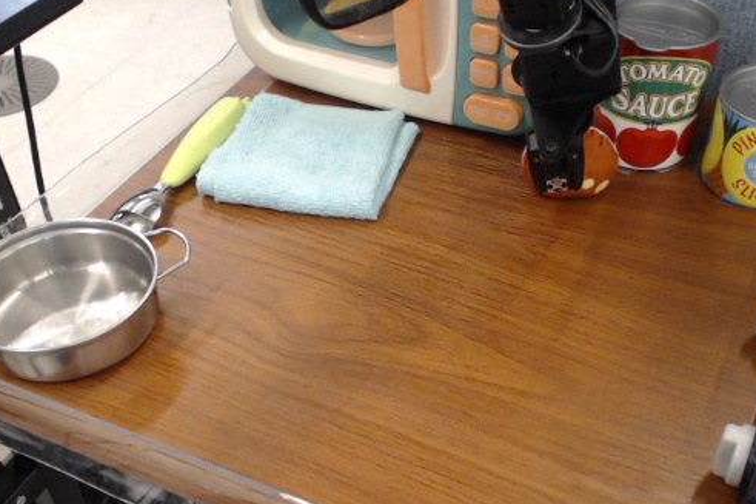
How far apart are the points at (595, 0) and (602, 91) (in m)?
0.047
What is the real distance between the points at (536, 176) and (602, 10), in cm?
9.5
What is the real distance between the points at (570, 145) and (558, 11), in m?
0.076
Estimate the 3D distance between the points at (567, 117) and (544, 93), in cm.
1.8
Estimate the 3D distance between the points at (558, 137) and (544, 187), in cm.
5.3
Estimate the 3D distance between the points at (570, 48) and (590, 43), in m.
0.010
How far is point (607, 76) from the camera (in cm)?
46.2
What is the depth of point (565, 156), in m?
0.485
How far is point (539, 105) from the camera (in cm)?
47.8
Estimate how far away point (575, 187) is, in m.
0.527
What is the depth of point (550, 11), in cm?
42.4
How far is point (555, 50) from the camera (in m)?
0.440
